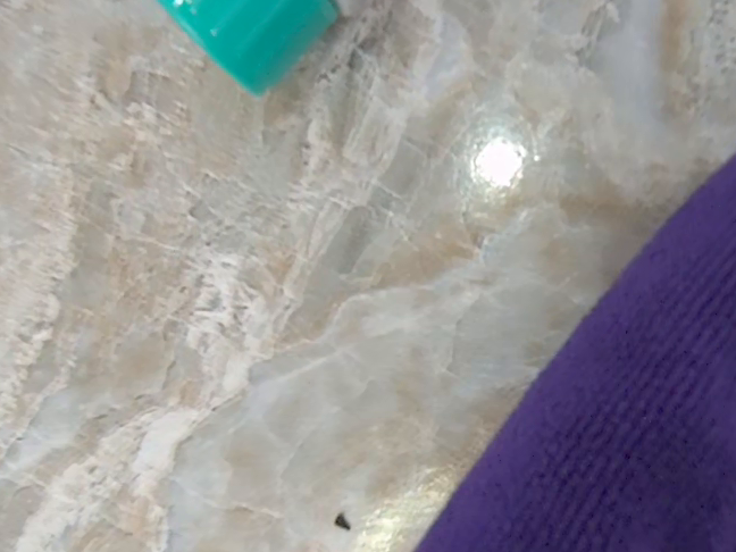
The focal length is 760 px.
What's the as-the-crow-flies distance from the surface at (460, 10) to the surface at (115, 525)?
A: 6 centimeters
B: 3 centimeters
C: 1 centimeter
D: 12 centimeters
D: 12 centimeters
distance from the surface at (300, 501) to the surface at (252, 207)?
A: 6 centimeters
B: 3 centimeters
A: 6 centimeters
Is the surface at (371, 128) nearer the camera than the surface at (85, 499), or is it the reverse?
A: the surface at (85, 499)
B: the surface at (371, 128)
B: the surface at (371, 128)
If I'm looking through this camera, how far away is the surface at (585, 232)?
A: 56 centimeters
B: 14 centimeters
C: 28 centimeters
B: 14 centimeters
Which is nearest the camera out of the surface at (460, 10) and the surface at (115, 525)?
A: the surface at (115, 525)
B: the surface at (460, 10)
B: the surface at (460, 10)
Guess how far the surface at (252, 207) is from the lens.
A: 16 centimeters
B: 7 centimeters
A: 16 centimeters
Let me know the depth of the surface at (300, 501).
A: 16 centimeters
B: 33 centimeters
A: 16 centimeters
